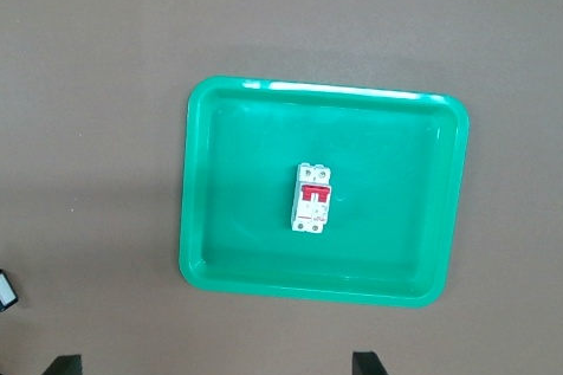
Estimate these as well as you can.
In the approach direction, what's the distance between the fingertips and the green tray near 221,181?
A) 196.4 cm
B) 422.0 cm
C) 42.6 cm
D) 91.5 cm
C
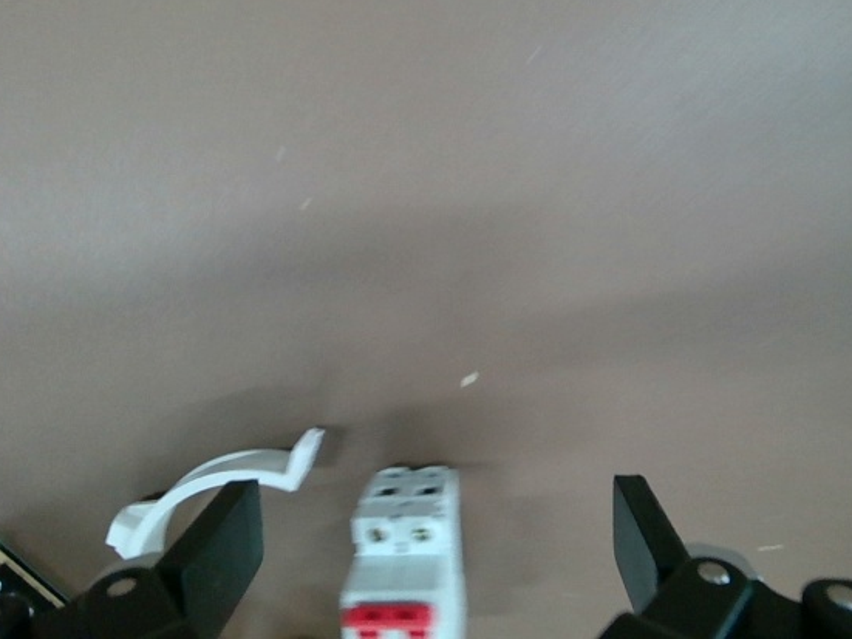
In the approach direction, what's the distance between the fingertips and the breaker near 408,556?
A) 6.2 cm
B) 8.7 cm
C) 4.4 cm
A
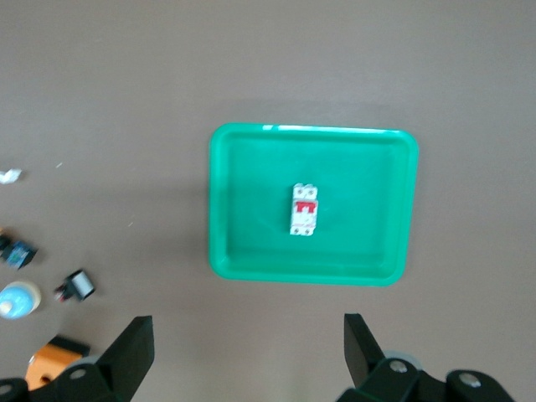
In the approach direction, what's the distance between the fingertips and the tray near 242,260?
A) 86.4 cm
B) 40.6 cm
B
